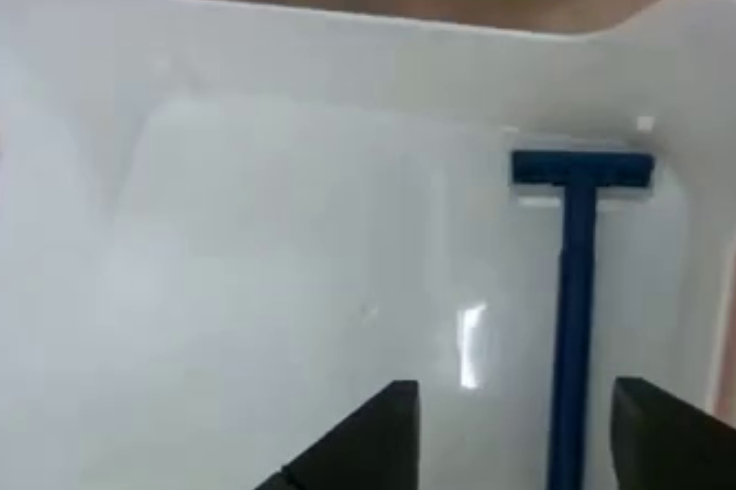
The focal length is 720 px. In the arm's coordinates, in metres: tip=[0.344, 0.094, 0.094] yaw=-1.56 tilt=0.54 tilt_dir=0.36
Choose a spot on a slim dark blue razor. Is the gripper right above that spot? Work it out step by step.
Slim dark blue razor: at (574, 346)
Where the gripper would land: (566, 410)
Error right in the image ≈ 0.002 m
Error up in the image ≈ 0.018 m
Image right, in the arm's axes = (cos(yaw), sin(yaw)) = (cos(-1.56), sin(-1.56)) = (0.011, -1.000)
Image up, in the arm's axes = (-sin(yaw), cos(yaw)) = (1.000, 0.011)
Move = error right × image right + error up × image up = 0.002 × (0.011, -1.000) + 0.018 × (1.000, 0.011) = (0.018, -0.002) m
Target = tip + move = (0.344, 0.094) + (0.018, -0.002) = (0.362, 0.092) m
Distance to move = √(0.018² + (-0.002)²) = 0.018 m
Lined up (within 0.02 m)? 0.018 < 0.02, so yes
